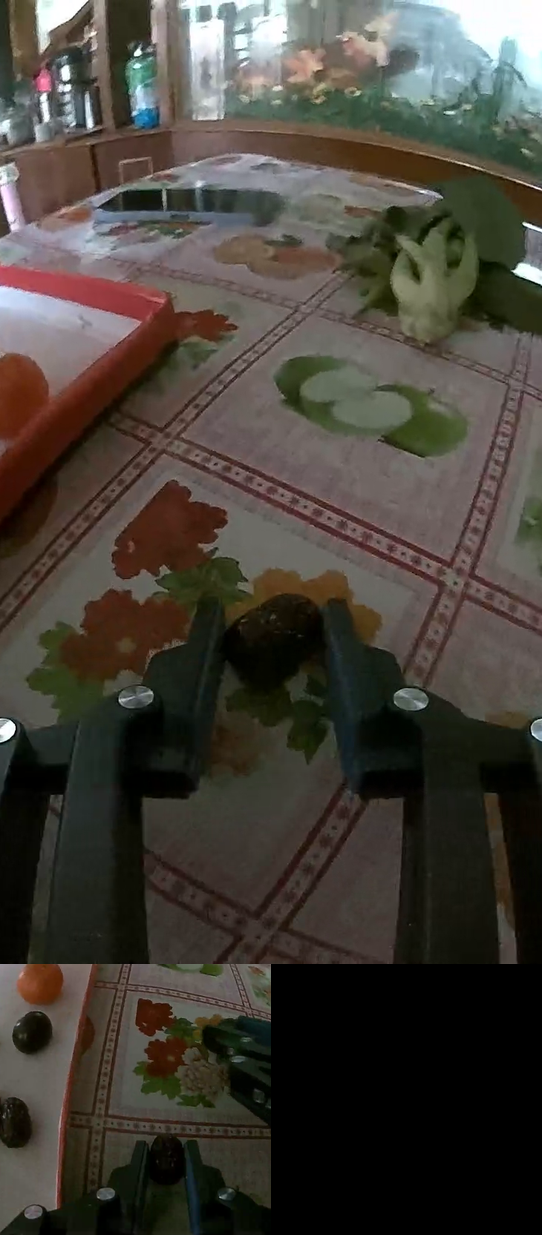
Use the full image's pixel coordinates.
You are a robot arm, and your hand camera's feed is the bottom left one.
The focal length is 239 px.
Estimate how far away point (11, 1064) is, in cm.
13.0
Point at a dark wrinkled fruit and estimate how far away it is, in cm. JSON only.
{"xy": [166, 1167], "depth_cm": 11.0}
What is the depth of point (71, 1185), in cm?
10.9
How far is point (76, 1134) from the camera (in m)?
0.12
